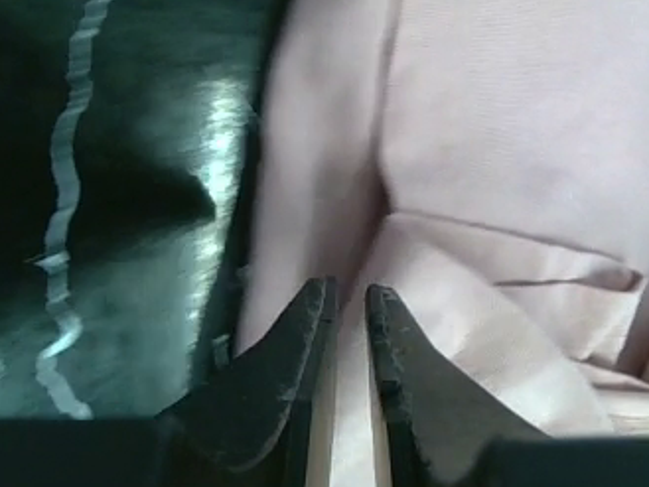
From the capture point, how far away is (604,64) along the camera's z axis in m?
0.21

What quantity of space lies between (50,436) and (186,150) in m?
0.12

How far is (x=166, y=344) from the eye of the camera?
0.548 ft

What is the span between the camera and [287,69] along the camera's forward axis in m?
0.16

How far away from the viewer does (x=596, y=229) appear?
0.750 ft

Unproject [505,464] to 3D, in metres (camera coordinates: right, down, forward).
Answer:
(0.009, 0.011, 0.039)

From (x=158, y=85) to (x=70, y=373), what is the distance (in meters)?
0.06

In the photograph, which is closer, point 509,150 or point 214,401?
point 214,401

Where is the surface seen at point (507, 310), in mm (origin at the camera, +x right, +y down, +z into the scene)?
(45, 16, 189)

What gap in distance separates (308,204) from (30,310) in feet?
0.19

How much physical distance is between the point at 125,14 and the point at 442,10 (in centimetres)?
6.9

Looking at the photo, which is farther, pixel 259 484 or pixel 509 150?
pixel 509 150

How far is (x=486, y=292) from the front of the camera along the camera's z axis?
0.18 metres

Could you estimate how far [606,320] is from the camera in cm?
22.5

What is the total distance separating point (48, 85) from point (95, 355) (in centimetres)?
5.5

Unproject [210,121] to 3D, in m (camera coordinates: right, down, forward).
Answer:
(-0.023, -0.025, 0.154)

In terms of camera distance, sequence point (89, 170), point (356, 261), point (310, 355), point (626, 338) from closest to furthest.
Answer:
1. point (310, 355)
2. point (89, 170)
3. point (356, 261)
4. point (626, 338)

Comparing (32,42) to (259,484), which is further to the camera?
(32,42)

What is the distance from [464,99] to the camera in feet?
0.59

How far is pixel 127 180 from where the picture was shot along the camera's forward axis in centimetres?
14.8

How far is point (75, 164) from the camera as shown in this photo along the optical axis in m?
0.14

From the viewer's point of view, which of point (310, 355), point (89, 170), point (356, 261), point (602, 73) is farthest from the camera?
point (602, 73)

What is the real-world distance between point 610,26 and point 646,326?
4.29 inches
